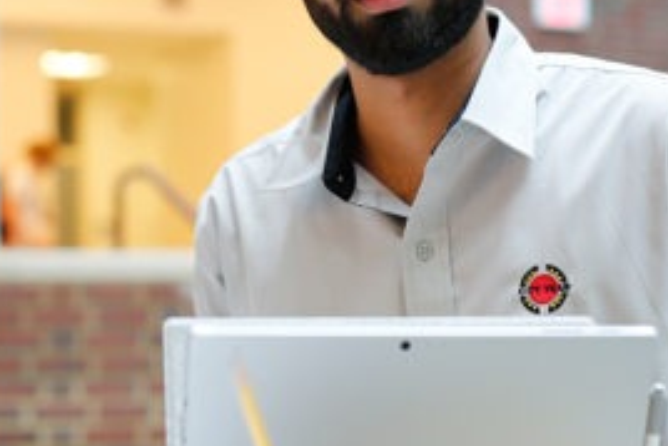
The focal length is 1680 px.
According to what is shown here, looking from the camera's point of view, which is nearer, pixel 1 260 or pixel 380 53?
pixel 380 53

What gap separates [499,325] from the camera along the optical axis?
149 centimetres

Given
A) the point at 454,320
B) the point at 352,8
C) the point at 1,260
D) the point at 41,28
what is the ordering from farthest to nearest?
the point at 41,28, the point at 1,260, the point at 352,8, the point at 454,320

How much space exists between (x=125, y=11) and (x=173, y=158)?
1382 millimetres

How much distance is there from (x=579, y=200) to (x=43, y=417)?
15.5 feet

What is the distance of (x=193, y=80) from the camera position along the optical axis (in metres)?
13.4

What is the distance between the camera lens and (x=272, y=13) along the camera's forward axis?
508 inches

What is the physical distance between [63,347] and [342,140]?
15.1 feet

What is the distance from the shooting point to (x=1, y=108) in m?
12.8

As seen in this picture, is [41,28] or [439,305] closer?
[439,305]

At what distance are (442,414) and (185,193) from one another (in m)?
12.2

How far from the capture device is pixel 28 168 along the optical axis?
434 inches

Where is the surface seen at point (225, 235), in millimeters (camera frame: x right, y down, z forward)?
(-146, 17, 2254)

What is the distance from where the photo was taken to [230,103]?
12972 millimetres

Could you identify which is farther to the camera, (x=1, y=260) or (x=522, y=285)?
(x=1, y=260)

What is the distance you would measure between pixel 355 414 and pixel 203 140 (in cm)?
1193

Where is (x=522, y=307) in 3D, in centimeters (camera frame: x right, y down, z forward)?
(23, 10, 209)

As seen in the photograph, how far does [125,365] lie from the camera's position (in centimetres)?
668

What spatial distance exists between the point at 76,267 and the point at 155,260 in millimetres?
336

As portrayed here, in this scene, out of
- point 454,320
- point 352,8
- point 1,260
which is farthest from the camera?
point 1,260

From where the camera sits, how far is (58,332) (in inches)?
261

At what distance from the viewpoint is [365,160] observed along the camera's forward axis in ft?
7.33

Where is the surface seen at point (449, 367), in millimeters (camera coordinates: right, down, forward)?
(99, 124, 1448)
